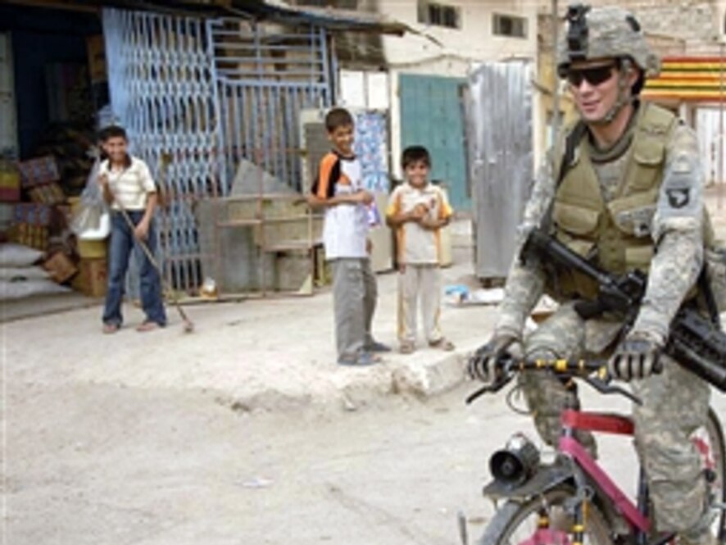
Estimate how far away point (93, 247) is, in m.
9.023
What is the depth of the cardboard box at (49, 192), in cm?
1010.2
